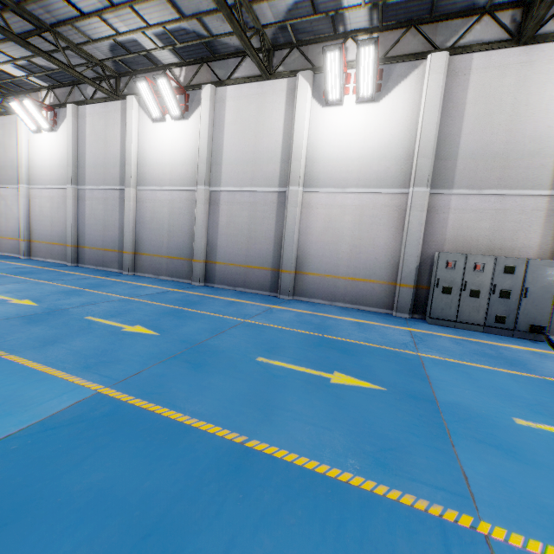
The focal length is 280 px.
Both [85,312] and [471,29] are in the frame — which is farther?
[471,29]

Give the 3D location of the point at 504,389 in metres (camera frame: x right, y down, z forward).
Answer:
(3.62, 1.80, 4.41)

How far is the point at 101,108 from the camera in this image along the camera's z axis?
13.2 m

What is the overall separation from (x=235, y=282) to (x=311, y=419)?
854 cm

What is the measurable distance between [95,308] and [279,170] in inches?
294

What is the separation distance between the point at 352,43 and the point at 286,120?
10.2 ft

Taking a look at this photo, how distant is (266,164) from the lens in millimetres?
10539

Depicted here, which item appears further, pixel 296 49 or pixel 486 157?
pixel 296 49

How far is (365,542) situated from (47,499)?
2297mm

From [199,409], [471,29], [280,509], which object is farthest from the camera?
[471,29]

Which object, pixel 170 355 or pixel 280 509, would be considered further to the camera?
pixel 170 355

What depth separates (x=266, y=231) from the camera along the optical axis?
10.7 m

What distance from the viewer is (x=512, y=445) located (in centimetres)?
307

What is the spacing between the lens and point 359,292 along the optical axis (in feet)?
31.8

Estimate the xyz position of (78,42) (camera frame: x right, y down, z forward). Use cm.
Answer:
(-780, -919, 1088)

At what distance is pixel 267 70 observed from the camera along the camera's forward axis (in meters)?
9.98

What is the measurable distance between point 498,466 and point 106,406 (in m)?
4.16

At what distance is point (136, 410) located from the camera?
10.2ft

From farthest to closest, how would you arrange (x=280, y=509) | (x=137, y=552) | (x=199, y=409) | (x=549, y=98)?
(x=549, y=98) > (x=199, y=409) > (x=280, y=509) > (x=137, y=552)

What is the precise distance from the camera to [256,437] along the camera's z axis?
9.34ft

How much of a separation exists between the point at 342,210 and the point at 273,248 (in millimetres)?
2895

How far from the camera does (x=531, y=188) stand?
782cm

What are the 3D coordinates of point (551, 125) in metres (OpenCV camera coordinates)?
(7.50, -4.12, 7.56)
